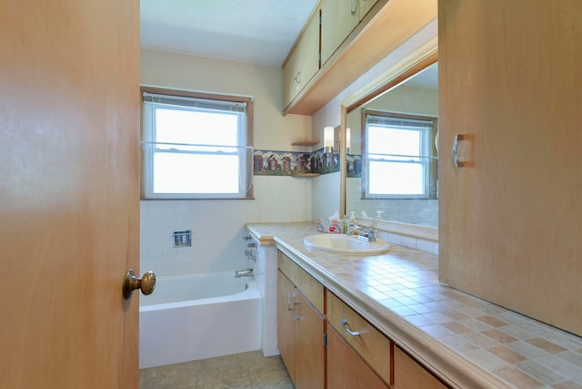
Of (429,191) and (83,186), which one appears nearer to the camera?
(83,186)

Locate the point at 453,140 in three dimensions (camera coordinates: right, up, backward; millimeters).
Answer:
(473, 156, -759)

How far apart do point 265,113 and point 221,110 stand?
16.3 inches

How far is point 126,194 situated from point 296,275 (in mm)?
942

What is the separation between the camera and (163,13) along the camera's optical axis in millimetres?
1815

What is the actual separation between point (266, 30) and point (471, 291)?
2101 millimetres

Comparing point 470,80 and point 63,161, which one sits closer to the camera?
point 63,161

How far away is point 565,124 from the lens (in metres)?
0.52

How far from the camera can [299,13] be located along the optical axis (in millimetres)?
1803

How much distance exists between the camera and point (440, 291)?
754 millimetres

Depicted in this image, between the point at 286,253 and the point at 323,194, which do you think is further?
the point at 323,194

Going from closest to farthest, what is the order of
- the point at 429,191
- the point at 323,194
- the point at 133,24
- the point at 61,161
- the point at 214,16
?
1. the point at 61,161
2. the point at 133,24
3. the point at 429,191
4. the point at 214,16
5. the point at 323,194

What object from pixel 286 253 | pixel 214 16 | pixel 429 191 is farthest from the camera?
pixel 214 16

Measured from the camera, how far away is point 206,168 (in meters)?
2.45

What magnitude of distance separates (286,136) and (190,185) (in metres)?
1.04

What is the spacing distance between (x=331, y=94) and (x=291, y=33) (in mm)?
565

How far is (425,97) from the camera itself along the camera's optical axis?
1.24 meters

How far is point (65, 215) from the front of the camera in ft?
1.27

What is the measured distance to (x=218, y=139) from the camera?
2.48 metres

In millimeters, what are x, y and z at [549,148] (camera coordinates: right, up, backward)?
(539, 95, -543)

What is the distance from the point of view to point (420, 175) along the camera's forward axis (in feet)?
4.32

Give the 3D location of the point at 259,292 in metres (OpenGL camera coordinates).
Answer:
(-0.24, -0.75, -1.98)

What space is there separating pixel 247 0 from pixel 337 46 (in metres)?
0.74
